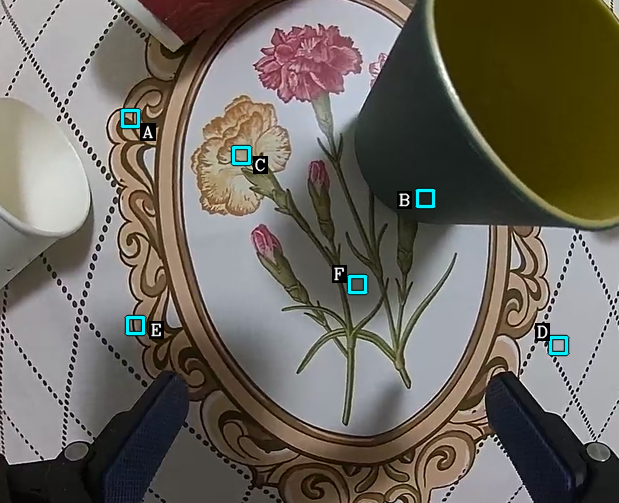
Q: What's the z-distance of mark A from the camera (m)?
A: Around 0.154 meters.
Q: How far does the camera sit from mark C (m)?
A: About 0.158 meters from the camera.
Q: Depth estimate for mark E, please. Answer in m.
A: Roughly 0.160 meters from the viewpoint.
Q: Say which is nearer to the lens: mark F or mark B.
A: It looks like mark B is nearer.
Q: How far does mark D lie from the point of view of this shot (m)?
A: 0.171 meters from the camera.
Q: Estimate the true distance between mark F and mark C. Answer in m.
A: They're about 0.079 meters apart.
